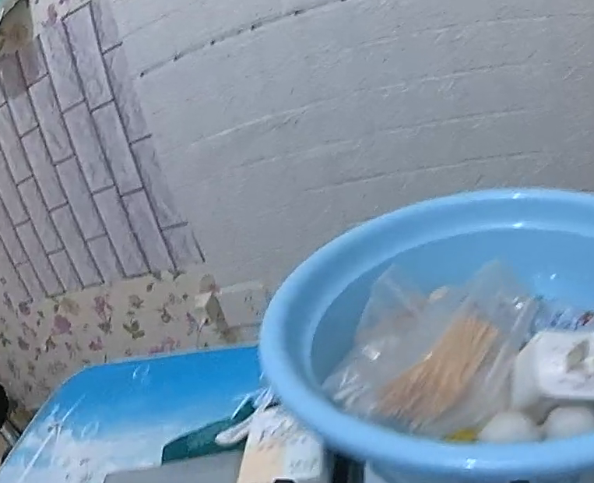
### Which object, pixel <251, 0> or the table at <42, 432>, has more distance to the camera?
Pixel <251, 0> is the farther one.

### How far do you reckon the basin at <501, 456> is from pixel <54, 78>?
About 1008mm, straight-line.

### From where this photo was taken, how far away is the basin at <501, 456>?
Its depth is about 127mm.

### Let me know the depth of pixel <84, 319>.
Its depth is about 1149mm.

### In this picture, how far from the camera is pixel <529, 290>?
That's 311mm.

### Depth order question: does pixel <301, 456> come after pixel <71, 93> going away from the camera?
No

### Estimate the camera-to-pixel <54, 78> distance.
850mm.

